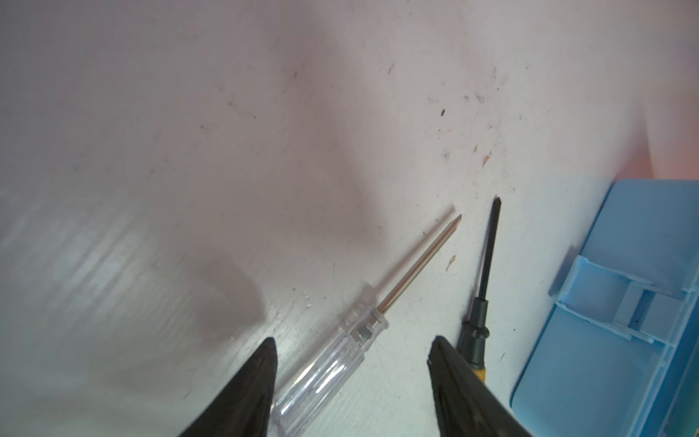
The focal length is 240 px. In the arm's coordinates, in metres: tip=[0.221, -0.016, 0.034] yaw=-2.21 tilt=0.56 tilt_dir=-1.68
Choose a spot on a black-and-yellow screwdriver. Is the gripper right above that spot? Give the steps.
Black-and-yellow screwdriver: pixel (474, 334)
Where the gripper would land: (321, 315)
Error right in the picture ≈ 0.103 m
Error up in the picture ≈ -0.037 m
Picture right, in the arm's axes = (cos(yaw), sin(yaw)) = (cos(-2.21), sin(-2.21)) = (-0.597, -0.803)
Picture up, in the arm's axes = (-sin(yaw), cos(yaw)) = (0.803, -0.597)
Move = error right × picture right + error up × picture up = 0.103 × (-0.597, -0.803) + (-0.037) × (0.803, -0.597) = (-0.091, -0.061) m
Goal = tip + move = (0.221, -0.016) + (-0.091, -0.061) = (0.130, -0.077) m
Length of the move = √((-0.091)² + (-0.061)²) = 0.110 m
Lined up (within 0.02 m)? 0.110 ≥ 0.02, so no
